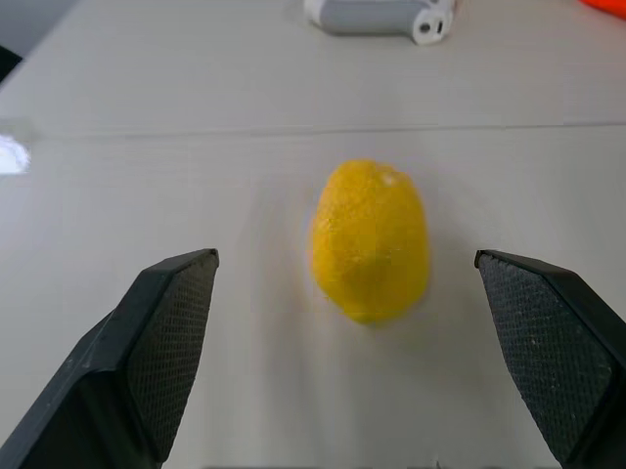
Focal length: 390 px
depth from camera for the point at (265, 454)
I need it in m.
0.129 m.
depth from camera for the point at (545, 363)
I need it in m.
0.073 m.
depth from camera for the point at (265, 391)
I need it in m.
0.143 m.
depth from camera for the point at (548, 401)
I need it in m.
0.072 m.
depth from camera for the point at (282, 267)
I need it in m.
0.180 m.
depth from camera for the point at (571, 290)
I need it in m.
0.070 m.
